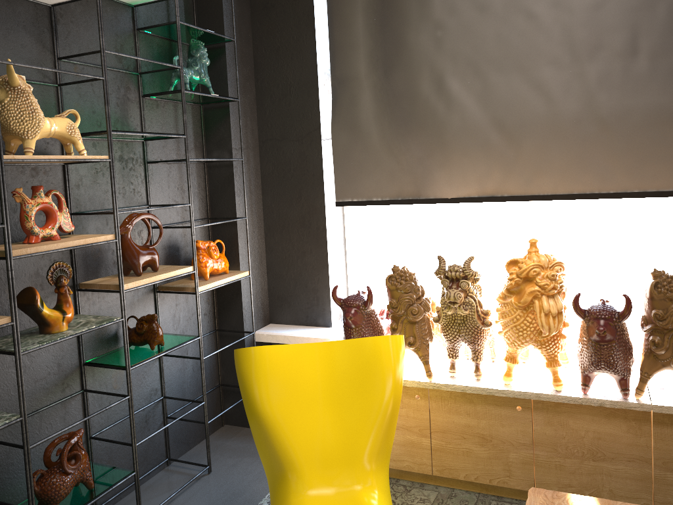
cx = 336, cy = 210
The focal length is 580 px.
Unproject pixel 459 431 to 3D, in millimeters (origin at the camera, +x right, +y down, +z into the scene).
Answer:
(558, 1003, 2645)

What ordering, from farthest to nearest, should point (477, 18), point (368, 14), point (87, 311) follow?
point (368, 14) → point (477, 18) → point (87, 311)

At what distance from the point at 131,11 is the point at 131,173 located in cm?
82

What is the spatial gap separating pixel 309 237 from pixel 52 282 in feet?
5.22

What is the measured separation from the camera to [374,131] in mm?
3323

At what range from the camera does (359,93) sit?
335cm

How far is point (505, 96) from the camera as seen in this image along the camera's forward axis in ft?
9.92

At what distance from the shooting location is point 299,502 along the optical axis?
198 centimetres

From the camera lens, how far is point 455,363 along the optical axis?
2.69 meters

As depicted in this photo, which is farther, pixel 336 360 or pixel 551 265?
pixel 551 265

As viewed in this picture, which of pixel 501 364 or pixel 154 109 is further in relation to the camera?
pixel 154 109

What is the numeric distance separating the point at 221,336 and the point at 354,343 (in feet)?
5.21

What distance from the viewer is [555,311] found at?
2.34 metres

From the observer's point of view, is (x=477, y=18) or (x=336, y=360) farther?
(x=477, y=18)

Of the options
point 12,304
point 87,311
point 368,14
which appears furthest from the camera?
point 368,14

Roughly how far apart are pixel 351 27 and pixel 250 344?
1.96 metres

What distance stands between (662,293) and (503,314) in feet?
1.99

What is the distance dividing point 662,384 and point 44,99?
2.88 meters

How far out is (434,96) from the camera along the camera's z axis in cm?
315

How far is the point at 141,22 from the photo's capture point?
2985mm

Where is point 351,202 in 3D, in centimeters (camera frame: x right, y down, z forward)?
(9, -5, 343)

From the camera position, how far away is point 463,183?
315 cm

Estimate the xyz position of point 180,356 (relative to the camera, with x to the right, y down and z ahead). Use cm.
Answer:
(-81, 75, 300)
